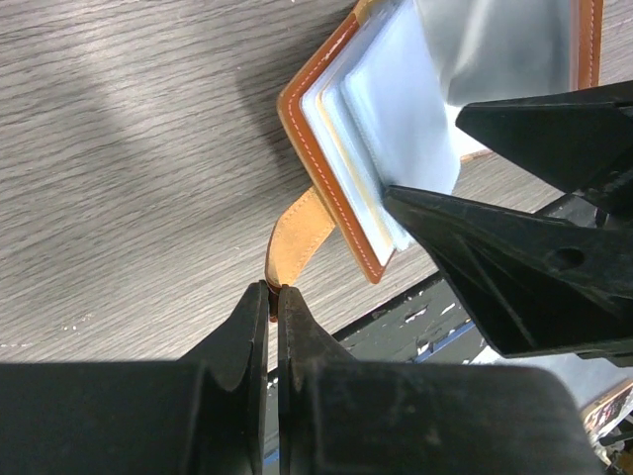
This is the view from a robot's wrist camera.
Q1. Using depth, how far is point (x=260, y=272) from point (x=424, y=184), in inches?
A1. 3.4

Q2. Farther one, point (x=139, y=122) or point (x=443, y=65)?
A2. point (x=443, y=65)

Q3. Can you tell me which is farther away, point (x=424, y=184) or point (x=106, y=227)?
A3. point (x=424, y=184)

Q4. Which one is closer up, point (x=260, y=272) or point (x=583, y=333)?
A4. point (x=583, y=333)

